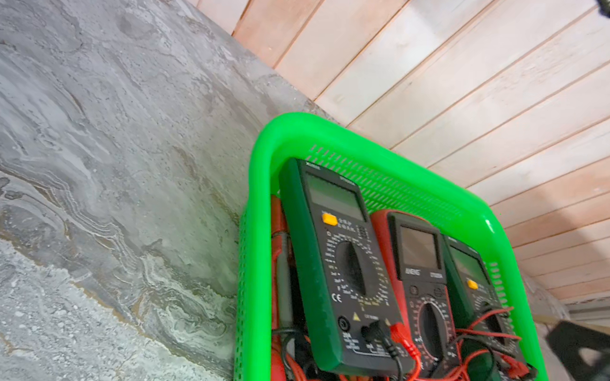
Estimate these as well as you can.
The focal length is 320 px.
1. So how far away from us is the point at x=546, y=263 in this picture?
0.682 m.
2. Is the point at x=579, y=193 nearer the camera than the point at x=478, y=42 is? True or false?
False.
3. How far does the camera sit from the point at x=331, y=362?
0.185 m.
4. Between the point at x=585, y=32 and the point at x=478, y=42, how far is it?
0.096 m.
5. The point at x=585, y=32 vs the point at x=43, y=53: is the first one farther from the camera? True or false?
True.
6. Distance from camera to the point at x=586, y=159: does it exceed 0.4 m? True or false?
True.
